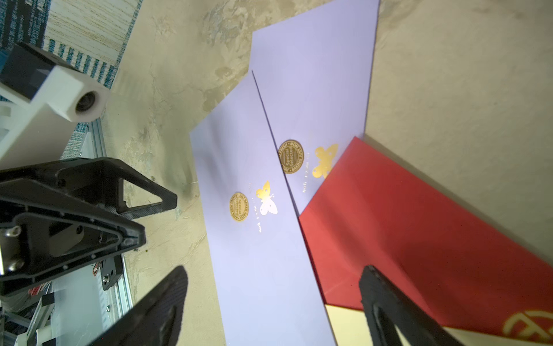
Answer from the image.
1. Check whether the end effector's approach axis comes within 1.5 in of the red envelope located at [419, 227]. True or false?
false
